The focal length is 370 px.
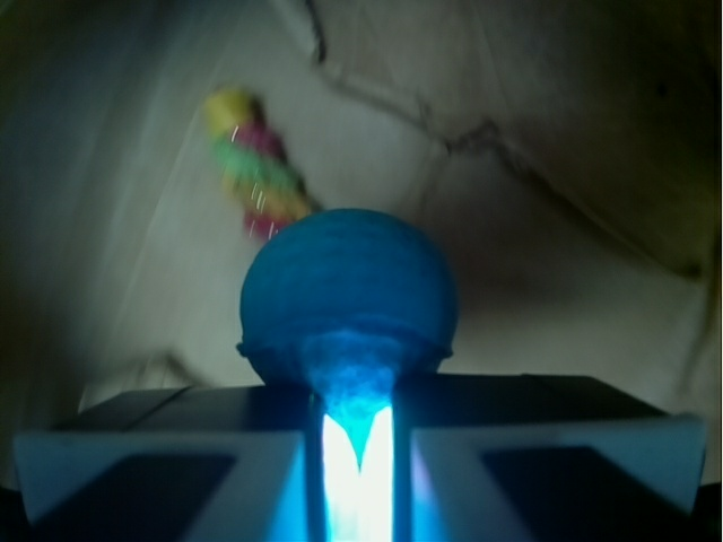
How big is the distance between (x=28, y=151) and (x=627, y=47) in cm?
16.1

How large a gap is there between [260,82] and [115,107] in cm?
4.0

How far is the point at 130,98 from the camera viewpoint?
0.097 meters

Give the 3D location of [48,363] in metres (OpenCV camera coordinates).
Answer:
(-0.096, 0.028, 0.114)

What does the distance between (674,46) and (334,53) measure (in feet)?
0.315

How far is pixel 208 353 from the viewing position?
0.375 ft

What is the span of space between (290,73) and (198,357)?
87mm

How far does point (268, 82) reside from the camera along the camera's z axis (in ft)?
0.320

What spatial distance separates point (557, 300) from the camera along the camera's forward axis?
106 mm

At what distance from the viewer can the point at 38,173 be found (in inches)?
3.63

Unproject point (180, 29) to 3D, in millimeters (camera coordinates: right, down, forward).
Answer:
(-44, -66, 95)

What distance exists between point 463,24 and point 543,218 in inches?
2.20

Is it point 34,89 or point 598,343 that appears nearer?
point 34,89

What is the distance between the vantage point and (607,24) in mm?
91

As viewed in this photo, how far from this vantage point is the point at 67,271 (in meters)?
0.107

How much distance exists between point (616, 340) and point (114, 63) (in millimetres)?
162

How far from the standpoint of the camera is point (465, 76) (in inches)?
3.72

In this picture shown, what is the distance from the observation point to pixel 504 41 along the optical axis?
9.3 cm

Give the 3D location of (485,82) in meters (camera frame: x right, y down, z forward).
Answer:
(0.037, -0.051, 0.095)
